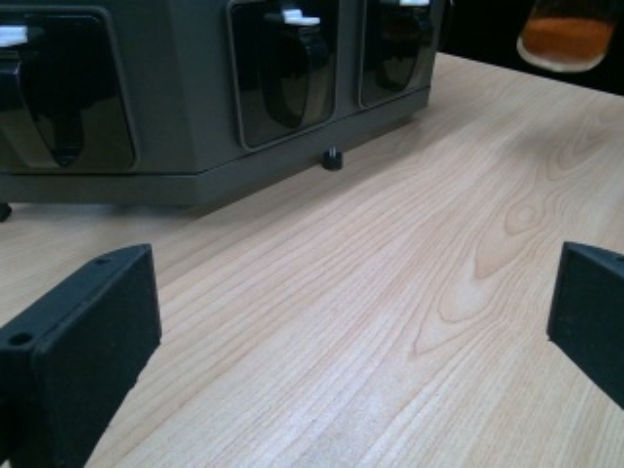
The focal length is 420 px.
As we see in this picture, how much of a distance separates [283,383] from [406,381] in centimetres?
5.3

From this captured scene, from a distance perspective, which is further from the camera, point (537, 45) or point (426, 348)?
point (537, 45)

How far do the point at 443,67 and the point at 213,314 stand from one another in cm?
55.2

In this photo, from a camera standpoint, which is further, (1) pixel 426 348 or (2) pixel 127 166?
(2) pixel 127 166

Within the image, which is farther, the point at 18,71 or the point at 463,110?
the point at 463,110

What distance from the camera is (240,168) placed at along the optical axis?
0.272 meters

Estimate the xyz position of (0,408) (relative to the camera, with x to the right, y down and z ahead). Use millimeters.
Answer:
(-43, 24, 58)

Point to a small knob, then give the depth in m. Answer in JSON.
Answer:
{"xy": [332, 158], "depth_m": 0.334}

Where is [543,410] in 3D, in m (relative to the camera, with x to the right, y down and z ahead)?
(0.095, 0.073, 0.174)

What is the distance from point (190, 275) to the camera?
0.762 feet

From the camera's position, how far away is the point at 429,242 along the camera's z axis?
0.266 meters

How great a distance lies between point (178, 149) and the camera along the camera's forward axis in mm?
239

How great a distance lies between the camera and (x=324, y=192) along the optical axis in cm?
31.0

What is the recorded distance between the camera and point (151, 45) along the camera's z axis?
207mm

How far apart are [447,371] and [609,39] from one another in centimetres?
31.3

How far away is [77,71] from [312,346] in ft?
0.581

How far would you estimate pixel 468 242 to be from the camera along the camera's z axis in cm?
26.8

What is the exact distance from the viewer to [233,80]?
0.777 feet
